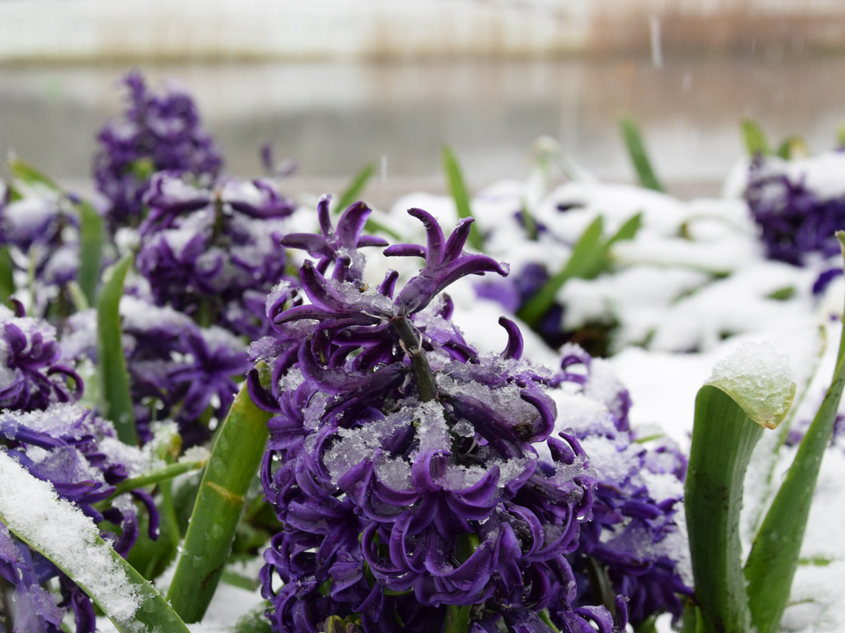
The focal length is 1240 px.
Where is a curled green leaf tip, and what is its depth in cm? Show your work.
Pixel: (757, 382)
Edge pixels: (728, 355), (787, 411)
Size in pixels = sqrt((787 - 728)^2 + (411 - 355)^2) = 81 px
Physical size ≈ 2.0 cm
Distance from the camera = focal length * physical size / size in pixels = 1240 * 2.0 / 81 = 30.6 cm
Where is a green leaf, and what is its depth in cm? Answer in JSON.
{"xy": [798, 483], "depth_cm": 34.5}
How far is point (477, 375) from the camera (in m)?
0.275
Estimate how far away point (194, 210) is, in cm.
44.0
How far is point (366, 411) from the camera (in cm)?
27.8
